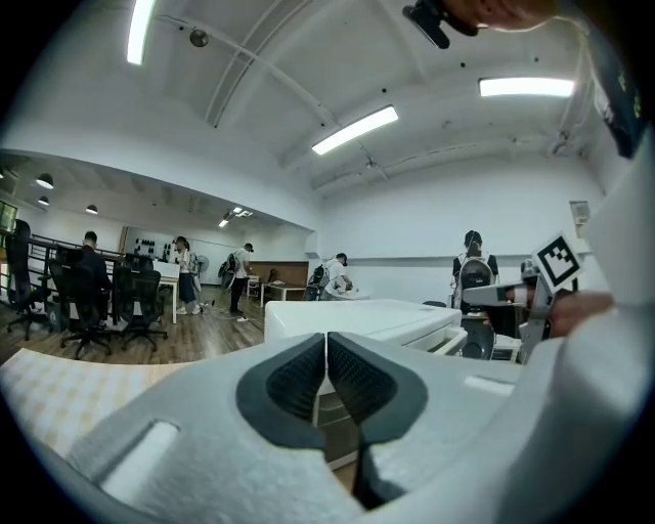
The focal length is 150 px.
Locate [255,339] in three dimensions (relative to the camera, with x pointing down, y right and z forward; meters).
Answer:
(1.239, -1.110, 2.073)

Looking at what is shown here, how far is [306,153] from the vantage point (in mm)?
2424

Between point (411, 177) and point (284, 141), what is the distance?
2.45 metres

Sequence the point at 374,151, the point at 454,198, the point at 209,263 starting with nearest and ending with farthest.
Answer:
the point at 454,198 < the point at 374,151 < the point at 209,263

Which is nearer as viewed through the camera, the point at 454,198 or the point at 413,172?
the point at 454,198

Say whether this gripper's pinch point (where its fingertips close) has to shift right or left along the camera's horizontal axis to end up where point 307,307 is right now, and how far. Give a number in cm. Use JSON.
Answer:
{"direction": "left", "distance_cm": 5.3}

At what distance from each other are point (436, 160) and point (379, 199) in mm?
1266

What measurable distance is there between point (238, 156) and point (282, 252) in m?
2.98

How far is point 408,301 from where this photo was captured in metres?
2.38

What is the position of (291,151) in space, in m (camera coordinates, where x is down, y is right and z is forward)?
(-2.121, -0.729, 2.658)

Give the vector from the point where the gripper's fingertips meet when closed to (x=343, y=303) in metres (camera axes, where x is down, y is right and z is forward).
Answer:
(0.069, 0.034, 0.298)

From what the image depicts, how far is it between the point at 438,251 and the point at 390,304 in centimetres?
229.3

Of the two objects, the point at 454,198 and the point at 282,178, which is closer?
the point at 454,198

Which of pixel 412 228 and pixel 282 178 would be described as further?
pixel 282 178

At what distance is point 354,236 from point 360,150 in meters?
1.66

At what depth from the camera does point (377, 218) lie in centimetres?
285.4

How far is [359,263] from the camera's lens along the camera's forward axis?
3.12m

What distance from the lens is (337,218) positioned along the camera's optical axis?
138.05 inches

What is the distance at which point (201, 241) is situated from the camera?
467.3 centimetres

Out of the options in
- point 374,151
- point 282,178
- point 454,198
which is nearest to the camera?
point 454,198

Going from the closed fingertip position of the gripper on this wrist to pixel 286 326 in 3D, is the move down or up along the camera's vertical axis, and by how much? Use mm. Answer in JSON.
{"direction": "down", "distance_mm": 42}

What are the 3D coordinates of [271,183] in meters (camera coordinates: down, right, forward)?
(-1.483, -1.109, 2.770)

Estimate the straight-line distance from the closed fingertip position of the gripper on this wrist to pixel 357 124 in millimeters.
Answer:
2116

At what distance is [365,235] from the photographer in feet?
9.81

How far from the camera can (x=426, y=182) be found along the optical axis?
224.9 centimetres

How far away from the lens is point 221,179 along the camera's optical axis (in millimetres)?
2059

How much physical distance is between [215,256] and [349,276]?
16.511ft
